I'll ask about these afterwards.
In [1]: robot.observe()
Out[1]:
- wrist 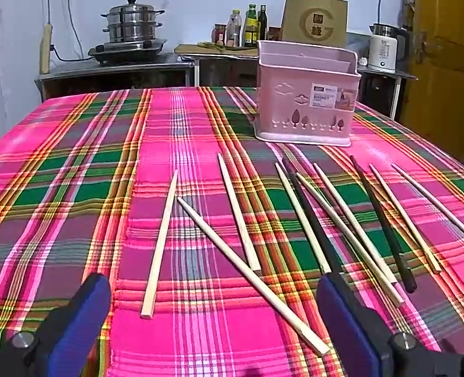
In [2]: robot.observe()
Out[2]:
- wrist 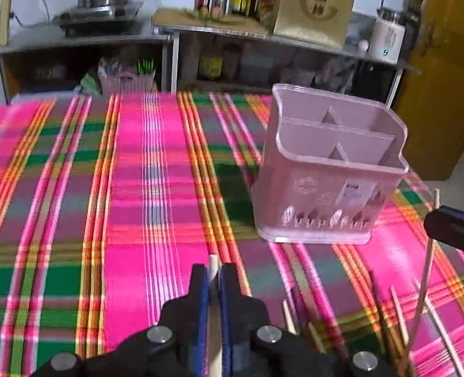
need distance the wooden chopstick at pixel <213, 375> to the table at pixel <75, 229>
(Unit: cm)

25.7 centimeters

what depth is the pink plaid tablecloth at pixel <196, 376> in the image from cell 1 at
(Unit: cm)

14.6 centimeters

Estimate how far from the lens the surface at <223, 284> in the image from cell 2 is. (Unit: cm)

10.4 centimeters

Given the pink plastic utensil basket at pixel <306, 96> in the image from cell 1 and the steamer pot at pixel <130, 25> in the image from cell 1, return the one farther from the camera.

The steamer pot

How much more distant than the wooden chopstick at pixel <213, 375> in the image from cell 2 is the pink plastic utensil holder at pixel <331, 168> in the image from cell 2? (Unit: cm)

17.6 centimeters

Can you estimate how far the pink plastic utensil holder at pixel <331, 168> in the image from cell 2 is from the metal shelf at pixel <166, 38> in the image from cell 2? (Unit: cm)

94.7 centimeters

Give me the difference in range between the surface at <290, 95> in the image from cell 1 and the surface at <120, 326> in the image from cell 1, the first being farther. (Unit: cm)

23.9 centimeters

